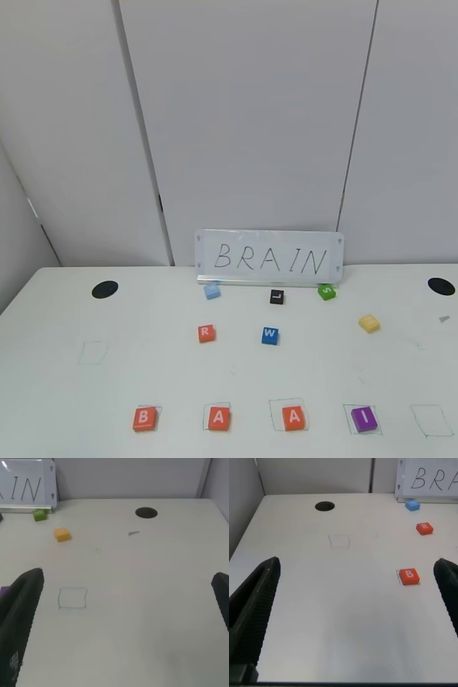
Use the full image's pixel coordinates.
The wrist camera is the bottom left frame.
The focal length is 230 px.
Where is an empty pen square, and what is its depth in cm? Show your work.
Pixel: (73, 598)
Edge pixels: (58, 597), (85, 597)
Apparent size = 85 - 58 = 27 px
Real size ≈ 4.8 cm
Depth = focal length · real size / apparent size = 230 · 4.8 / 27 = 40.9 cm
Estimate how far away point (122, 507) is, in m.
0.635
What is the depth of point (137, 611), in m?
0.387
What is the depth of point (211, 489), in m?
0.655
